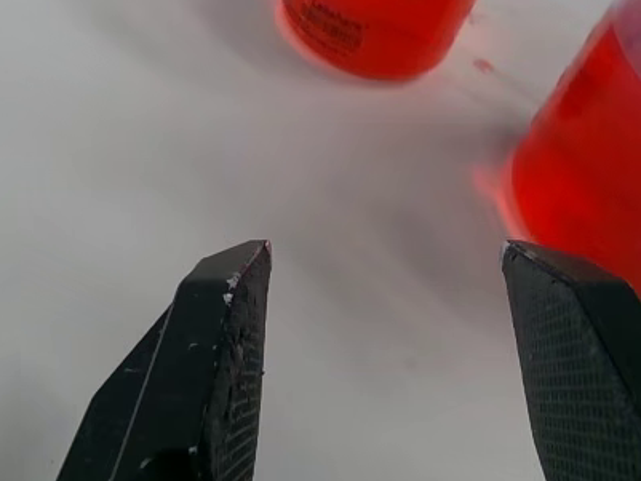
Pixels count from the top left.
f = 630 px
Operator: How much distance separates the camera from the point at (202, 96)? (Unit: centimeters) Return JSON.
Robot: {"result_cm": 19.3}
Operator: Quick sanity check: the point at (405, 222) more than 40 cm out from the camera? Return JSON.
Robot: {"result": false}
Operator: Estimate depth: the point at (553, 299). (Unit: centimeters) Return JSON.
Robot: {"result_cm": 8.1}
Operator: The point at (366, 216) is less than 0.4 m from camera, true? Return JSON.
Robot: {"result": true}
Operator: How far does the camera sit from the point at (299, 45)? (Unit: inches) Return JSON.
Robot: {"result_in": 8.6}
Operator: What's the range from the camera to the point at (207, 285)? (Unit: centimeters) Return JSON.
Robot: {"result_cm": 7.8}
